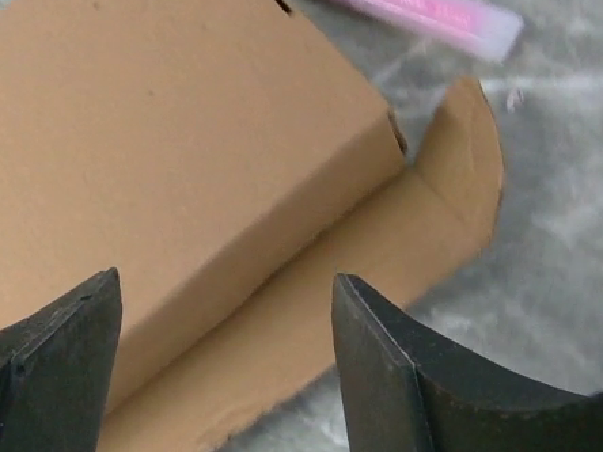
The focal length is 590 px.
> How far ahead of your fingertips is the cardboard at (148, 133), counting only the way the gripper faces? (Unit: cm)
approximately 10.8 centimetres
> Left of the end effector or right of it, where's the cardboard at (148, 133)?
left
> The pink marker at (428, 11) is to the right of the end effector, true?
yes
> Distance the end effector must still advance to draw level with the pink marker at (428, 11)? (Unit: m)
approximately 0.167 metres
